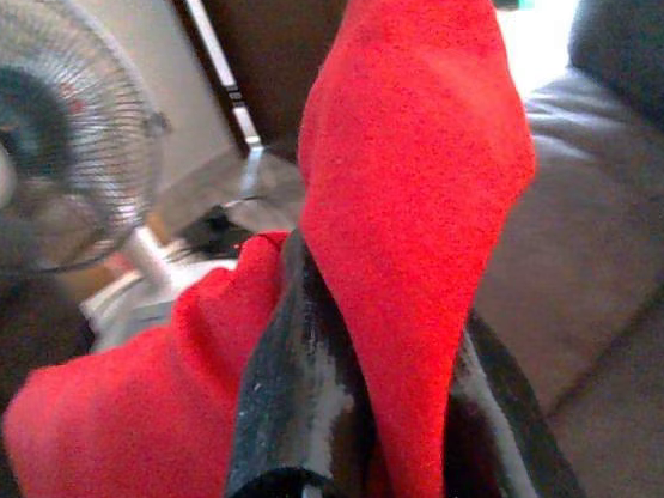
Who's farther from the camera here, the surface at <95, 402> or the surface at <462, 170>? Use a full sentence.
Answer: Given the surface at <95, 402> and the surface at <462, 170>, the farther one from the lens is the surface at <95, 402>.
Estimate the distance between the camera and the surface at <199, 289>. (in cm) Use a full sentence.
Answer: The distance from the camera to the surface at <199, 289> is 10.6 cm.
How far does the surface at <79, 31> lie from the point of view of this shot? (in cm) Use a full sentence.
Answer: From the lens, the surface at <79, 31> is about 45.1 cm away.
Say whether the surface at <446, 331> is located less than 9 cm from the camera that shot this. (yes/no)
Answer: Yes.
In this picture, how far from the camera is the surface at <468, 348>? (in cm) Use a full sentence.
Answer: The surface at <468, 348> lies at roughly 6.3 cm from the camera.
